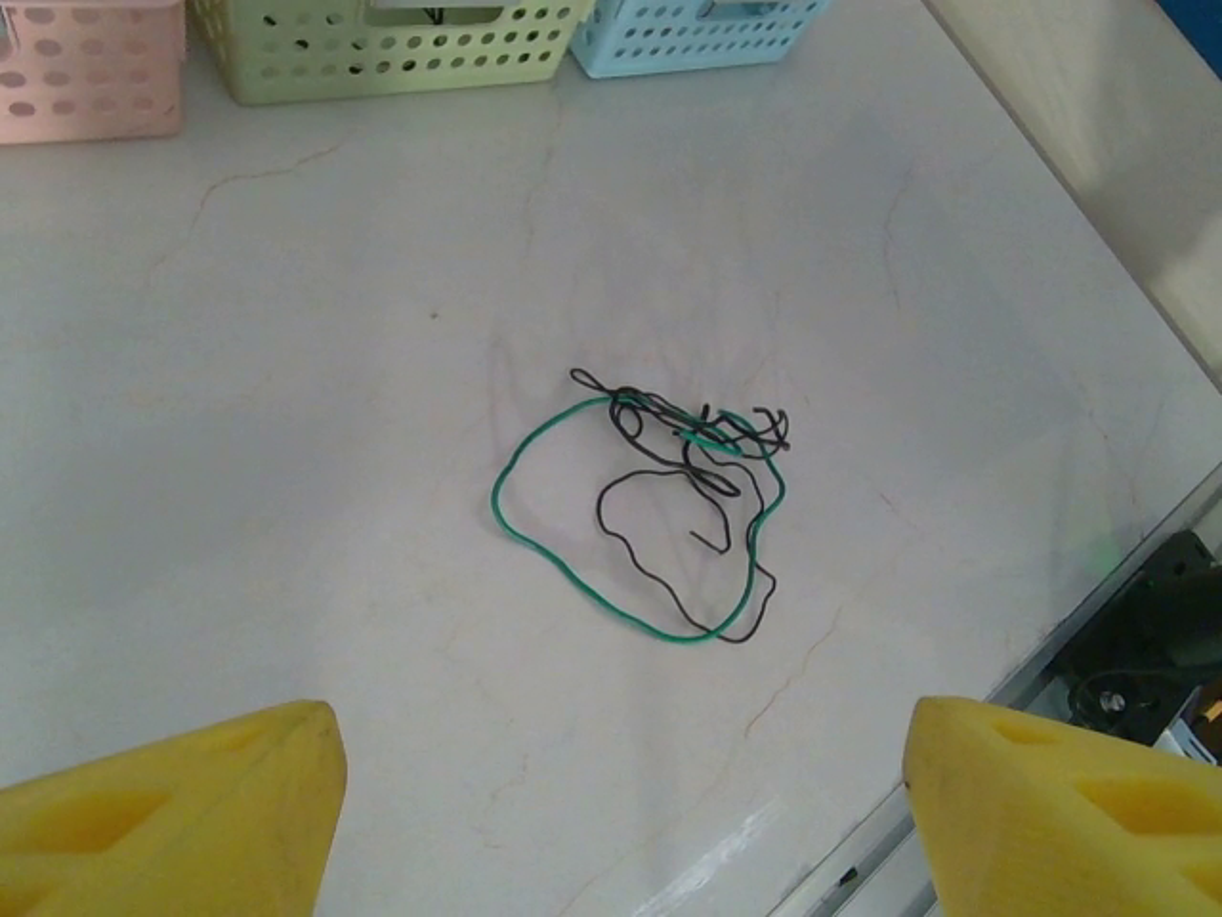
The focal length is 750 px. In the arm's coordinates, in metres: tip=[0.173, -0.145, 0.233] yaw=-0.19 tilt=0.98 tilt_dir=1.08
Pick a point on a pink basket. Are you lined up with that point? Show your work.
Pink basket: pixel (90, 67)
Where the gripper would land if lowered vertically: (385, 804)
Offset right in the picture ~ -0.157 m
Offset up in the picture ~ 0.264 m
Picture right, in the arm's axes = (cos(yaw), sin(yaw)) = (cos(-0.19), sin(-0.19)) = (0.982, -0.189)
Picture up, in the arm's axes = (-sin(yaw), cos(yaw)) = (0.189, 0.982)
Move = offset right * picture right + offset up * picture up = -0.157 * (0.982, -0.189) + 0.264 * (0.189, 0.982) = (-0.104, 0.289) m
Target = tip + move = (0.173, -0.145) + (-0.104, 0.289) = (0.069, 0.144) m
Distance to move = sqrt((-0.104)**2 + 0.289**2) = 0.307 m
Lined up (within 0.02 m)? 0.307 >= 0.02, so no
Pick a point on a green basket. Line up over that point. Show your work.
Green basket: pixel (277, 48)
Where the gripper would land if lowered vertically: (385, 804)
Offset right in the picture ~ -0.097 m
Offset up in the picture ~ 0.317 m
Picture right, in the arm's axes = (cos(yaw), sin(yaw)) = (cos(-0.19), sin(-0.19)) = (0.982, -0.189)
Picture up, in the arm's axes = (-sin(yaw), cos(yaw)) = (0.189, 0.982)
Move = offset right * picture right + offset up * picture up = -0.097 * (0.982, -0.189) + 0.317 * (0.189, 0.982) = (-0.035, 0.330) m
Target = tip + move = (0.173, -0.145) + (-0.035, 0.330) = (0.138, 0.185) m
Distance to move = sqrt((-0.035)**2 + 0.330**2) = 0.332 m
Lined up to begin with (within 0.02 m)? 0.332 >= 0.02, so no
